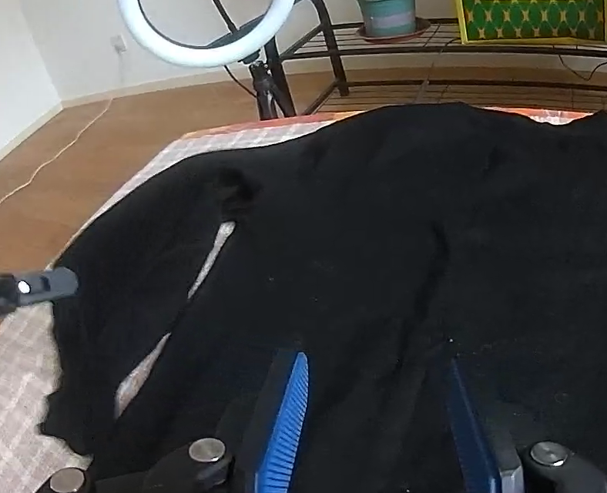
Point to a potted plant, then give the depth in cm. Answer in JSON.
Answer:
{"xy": [387, 5], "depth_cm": 101.3}

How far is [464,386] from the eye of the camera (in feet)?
0.327

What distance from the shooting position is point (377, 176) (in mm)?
457

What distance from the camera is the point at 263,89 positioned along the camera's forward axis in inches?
28.03

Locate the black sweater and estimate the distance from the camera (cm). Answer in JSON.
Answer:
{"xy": [521, 257], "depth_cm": 32.2}

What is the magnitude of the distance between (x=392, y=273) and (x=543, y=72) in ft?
3.764

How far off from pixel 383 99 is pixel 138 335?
3.738 feet

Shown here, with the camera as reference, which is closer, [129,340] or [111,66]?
[129,340]

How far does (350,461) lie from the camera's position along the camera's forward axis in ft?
0.809

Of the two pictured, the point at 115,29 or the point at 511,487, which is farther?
the point at 115,29

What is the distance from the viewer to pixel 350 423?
0.265m

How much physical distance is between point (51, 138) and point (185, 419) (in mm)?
2332

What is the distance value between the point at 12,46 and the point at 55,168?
3.400 ft

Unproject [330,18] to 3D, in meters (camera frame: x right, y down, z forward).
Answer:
(0.065, -0.695, 1.328)

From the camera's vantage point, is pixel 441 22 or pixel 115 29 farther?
pixel 115 29

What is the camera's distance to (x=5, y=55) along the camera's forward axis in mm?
2117

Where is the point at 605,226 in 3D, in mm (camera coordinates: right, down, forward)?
(236, -14, 318)

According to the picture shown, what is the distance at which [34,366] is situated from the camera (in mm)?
438

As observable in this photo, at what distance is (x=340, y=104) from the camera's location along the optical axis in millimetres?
1377
